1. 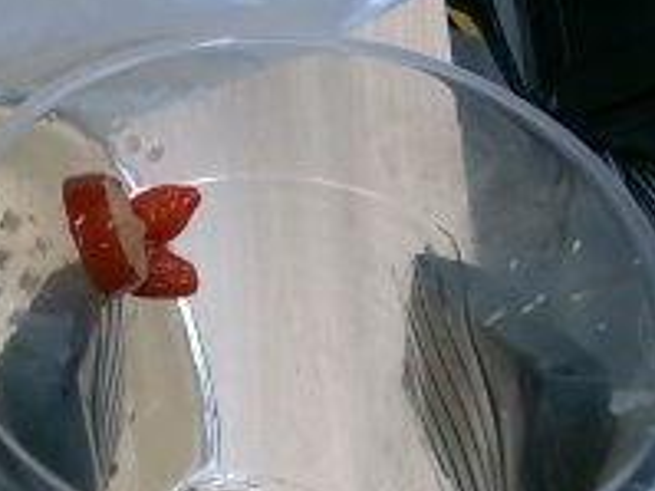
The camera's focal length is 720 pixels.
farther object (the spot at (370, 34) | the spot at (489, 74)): the spot at (489, 74)
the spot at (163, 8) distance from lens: 0.17 m
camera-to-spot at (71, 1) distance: 0.17 m
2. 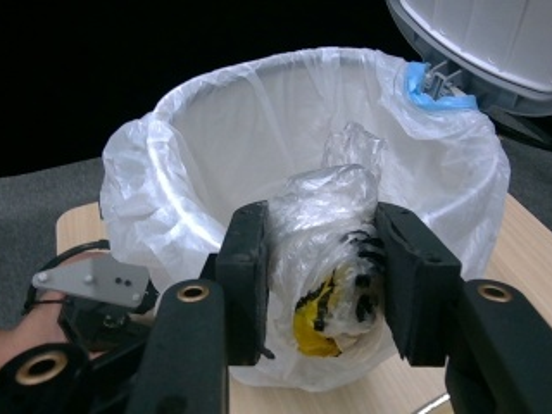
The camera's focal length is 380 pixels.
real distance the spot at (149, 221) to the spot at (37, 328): 0.17 m
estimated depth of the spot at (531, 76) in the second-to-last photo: 1.79 m
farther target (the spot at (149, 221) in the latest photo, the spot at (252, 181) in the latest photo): the spot at (252, 181) in the latest photo
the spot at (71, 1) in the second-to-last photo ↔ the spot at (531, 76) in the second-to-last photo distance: 1.74 m
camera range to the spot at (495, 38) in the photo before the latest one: 1.73 m
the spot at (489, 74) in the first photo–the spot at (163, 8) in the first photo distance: 1.62 m
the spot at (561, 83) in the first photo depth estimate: 1.75 m
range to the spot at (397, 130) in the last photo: 0.28 m
